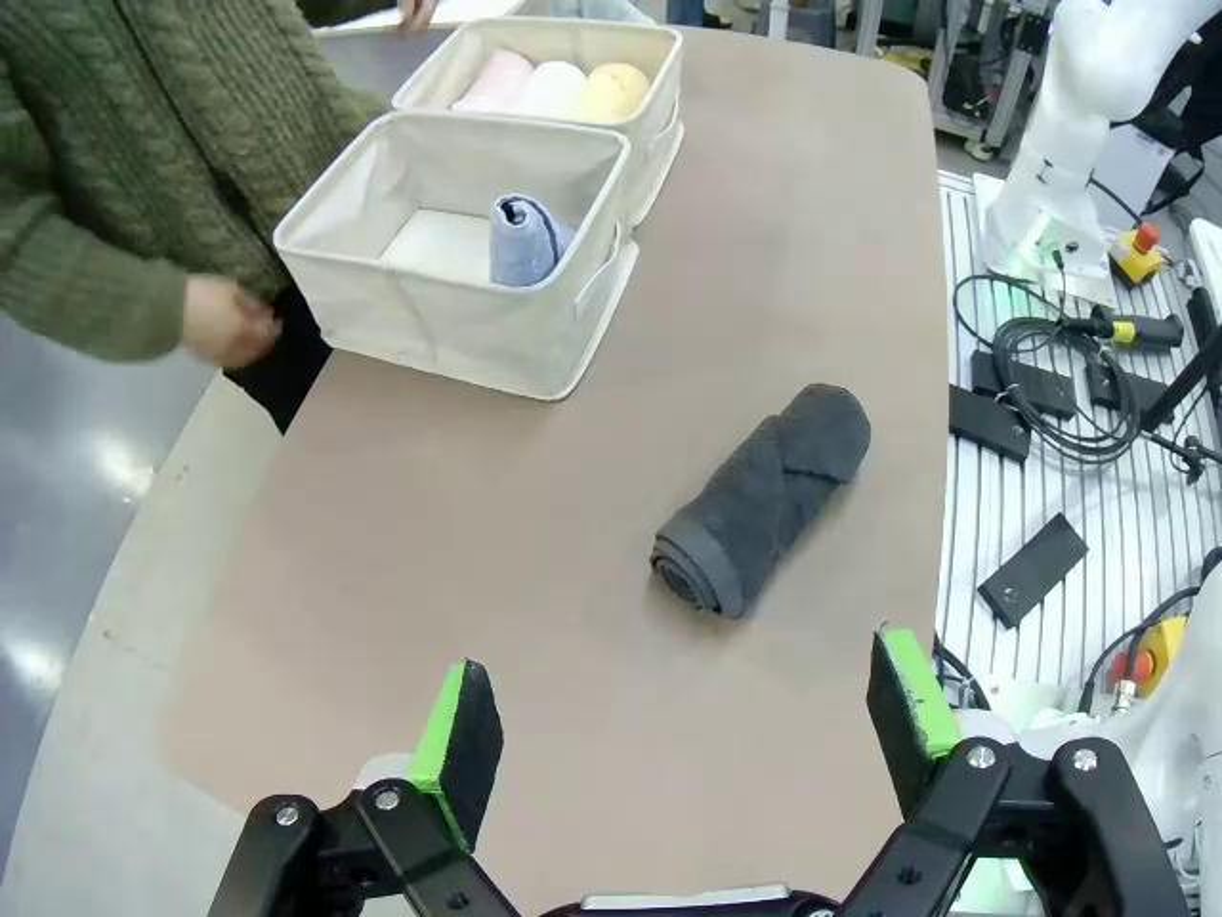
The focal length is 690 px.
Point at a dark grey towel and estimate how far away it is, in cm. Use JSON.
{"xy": [718, 549], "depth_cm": 45.7}
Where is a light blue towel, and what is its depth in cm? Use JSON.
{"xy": [531, 239], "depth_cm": 46.5}
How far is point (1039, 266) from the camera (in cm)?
84.3
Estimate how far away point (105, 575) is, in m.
1.48
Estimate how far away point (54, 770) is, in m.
1.21
